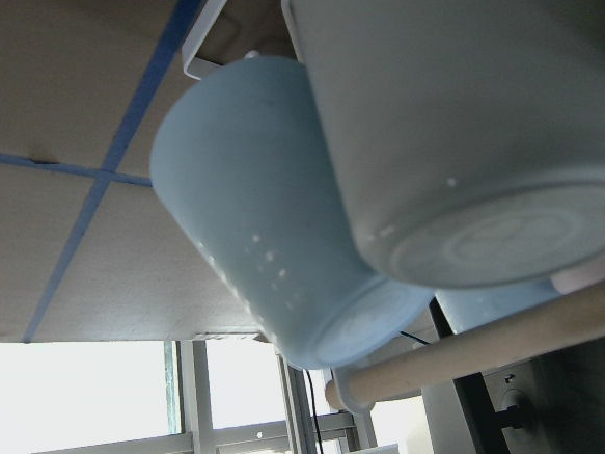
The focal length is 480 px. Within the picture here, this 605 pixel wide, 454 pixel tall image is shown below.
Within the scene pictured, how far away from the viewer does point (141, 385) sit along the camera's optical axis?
2.062 metres

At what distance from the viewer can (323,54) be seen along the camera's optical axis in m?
0.104

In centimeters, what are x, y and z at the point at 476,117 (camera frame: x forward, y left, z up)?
(7.7, -2.8, 1.7)

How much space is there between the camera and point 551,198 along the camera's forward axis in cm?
7.9

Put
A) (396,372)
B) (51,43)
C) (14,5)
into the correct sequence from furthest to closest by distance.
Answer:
(51,43) → (14,5) → (396,372)

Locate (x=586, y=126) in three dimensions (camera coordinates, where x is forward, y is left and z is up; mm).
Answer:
(73, -43, 15)

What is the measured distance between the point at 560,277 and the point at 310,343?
0.103m

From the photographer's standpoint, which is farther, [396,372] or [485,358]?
[396,372]

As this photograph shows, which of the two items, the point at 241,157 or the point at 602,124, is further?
the point at 241,157

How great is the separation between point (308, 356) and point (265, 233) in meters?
0.037

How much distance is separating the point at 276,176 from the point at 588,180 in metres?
0.071

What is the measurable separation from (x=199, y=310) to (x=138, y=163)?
0.327 metres

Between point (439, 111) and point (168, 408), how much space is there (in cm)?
224.5

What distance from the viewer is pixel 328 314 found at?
0.395 ft

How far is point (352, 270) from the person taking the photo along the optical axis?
11.7 centimetres

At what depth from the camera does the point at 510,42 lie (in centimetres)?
7.7

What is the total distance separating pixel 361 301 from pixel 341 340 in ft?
0.062

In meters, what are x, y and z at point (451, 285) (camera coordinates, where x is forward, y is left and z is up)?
(0.107, -0.033, -0.013)

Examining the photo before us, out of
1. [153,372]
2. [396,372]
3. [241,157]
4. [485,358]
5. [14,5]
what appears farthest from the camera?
[153,372]

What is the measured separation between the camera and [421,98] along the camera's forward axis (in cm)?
8.2

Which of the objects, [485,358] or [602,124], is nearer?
[602,124]

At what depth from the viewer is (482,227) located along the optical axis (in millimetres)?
86

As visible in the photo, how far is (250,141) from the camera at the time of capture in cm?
12.9
